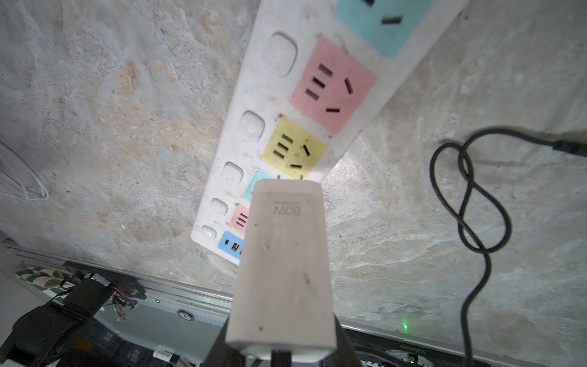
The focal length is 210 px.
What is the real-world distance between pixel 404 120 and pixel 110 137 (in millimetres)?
281

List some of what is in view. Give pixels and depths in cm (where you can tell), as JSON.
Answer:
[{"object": "white charger", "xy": [282, 263], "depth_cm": 7.6}, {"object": "black cable", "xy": [465, 201]}]

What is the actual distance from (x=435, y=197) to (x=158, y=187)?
11.30 inches

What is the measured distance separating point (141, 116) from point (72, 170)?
0.167 metres

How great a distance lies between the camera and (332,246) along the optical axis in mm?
231

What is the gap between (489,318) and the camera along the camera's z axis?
0.234 m

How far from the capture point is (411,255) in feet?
0.691

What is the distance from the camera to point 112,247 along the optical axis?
37.7cm

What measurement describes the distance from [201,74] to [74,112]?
0.162 m

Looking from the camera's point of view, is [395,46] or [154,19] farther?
[154,19]

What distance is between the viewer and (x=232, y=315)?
6.7cm

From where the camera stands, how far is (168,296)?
1.441ft

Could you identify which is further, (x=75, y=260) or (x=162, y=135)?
(x=75, y=260)

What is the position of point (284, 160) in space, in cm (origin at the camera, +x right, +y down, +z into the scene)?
(0.0, -2.3, 14.7)

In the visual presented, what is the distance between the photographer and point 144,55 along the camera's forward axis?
160 mm

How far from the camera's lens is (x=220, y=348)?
68 millimetres

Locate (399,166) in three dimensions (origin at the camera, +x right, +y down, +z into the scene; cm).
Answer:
(9.0, -2.0, 16.1)

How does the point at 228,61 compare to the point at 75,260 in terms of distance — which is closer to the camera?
the point at 228,61
